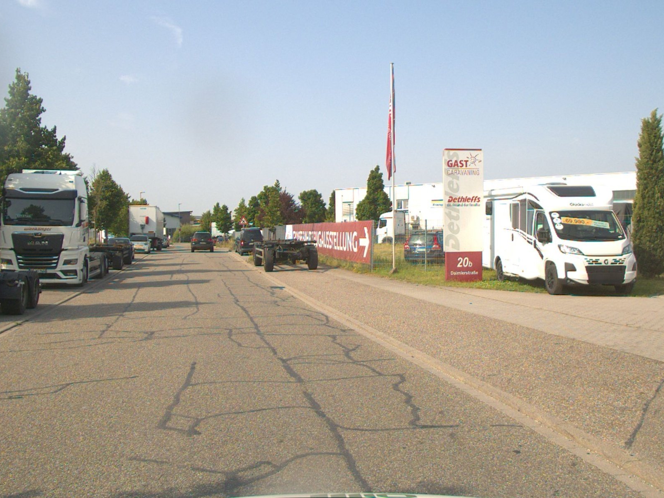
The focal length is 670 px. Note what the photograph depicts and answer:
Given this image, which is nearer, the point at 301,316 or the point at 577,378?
the point at 577,378

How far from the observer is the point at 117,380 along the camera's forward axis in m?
7.61

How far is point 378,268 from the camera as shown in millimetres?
26717

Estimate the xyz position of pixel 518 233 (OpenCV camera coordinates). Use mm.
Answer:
(5325, -435, 19183)

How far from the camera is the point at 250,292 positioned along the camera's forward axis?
20274mm

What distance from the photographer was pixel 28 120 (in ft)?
91.0

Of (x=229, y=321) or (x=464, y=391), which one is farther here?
(x=229, y=321)

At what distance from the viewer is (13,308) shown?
1470 cm

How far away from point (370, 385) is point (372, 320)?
5.84 metres

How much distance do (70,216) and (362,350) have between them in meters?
15.2

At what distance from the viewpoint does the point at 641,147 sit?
20.7 metres

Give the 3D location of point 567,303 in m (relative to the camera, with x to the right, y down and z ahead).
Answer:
(5.04, 1.11, 14.39)

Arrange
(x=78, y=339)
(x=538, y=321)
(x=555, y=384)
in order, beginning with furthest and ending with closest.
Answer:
(x=538, y=321) > (x=78, y=339) > (x=555, y=384)

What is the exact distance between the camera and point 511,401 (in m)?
6.59

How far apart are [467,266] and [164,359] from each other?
1373 cm

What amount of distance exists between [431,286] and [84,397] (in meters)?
14.3

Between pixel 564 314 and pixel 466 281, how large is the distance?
24.8ft

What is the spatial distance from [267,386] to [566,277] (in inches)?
441

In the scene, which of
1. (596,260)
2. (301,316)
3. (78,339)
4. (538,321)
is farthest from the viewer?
(596,260)

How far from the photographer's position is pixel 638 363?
7925mm

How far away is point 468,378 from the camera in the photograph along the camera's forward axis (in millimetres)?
7671

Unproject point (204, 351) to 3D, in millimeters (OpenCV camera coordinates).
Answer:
(-1838, 1410, 9691)

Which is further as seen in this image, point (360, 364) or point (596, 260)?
point (596, 260)
